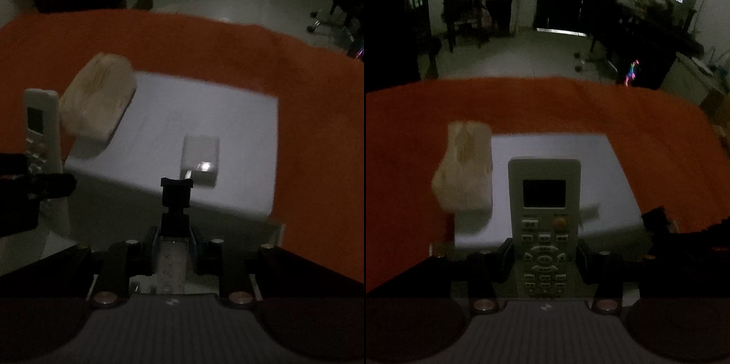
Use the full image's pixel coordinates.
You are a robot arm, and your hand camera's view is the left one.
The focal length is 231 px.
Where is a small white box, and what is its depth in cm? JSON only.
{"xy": [201, 160], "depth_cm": 35.2}
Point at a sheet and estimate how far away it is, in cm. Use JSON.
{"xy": [236, 117], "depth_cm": 40.4}
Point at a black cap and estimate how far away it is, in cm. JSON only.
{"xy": [176, 191], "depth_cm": 13.2}
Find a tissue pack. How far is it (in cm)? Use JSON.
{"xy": [97, 105], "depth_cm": 35.3}
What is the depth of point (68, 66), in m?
0.543
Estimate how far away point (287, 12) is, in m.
1.401
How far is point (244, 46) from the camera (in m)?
0.515
